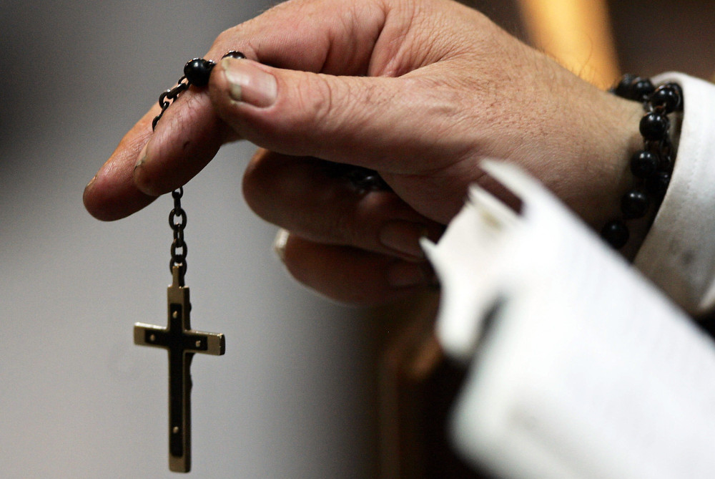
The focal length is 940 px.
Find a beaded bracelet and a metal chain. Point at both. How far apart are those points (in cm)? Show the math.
Beaded bracelet: at (651, 153), depth ≈ 26.1 cm
Metal chain: at (176, 193), depth ≈ 26.2 cm
Difference in the image plane ≈ 13.3 cm
Depth difference = 26.2 - 26.1 = 0.1 cm
Straight-line distance = √(difference in the image plane² + depth difference²) = √(13.3² + 0.1²) = 13.3 cm
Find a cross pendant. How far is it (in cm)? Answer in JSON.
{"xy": [179, 364], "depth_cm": 27.5}
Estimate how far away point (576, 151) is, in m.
0.256
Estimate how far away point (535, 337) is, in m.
0.142
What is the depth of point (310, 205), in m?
0.323
